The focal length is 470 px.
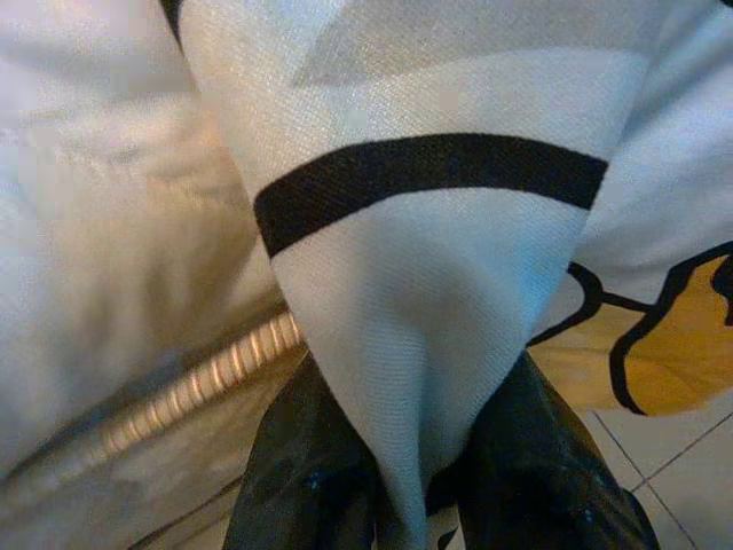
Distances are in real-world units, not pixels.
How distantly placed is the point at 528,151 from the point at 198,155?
53mm

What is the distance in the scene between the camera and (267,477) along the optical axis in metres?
0.059

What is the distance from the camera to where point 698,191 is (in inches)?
3.84

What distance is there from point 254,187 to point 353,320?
0.071 feet

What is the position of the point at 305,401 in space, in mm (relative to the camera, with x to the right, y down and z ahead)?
(-9, 18, 64)

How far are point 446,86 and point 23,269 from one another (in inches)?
2.75

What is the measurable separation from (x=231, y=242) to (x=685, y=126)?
0.086 metres

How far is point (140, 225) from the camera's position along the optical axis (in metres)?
0.091

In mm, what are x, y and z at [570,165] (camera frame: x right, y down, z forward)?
(24, -13, 57)

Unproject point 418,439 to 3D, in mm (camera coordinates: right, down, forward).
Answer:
(6, 22, 63)

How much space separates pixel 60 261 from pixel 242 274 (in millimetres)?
29

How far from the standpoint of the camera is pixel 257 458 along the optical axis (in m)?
0.063

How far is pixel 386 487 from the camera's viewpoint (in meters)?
0.061

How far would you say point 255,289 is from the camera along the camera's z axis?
0.090 meters

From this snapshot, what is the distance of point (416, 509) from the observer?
63mm

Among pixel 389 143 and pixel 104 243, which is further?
pixel 104 243

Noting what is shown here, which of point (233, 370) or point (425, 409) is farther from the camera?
point (233, 370)

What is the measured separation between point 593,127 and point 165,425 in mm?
92

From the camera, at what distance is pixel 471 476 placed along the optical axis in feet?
0.202

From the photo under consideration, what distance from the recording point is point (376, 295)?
5.5 cm

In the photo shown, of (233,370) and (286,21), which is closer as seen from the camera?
(286,21)
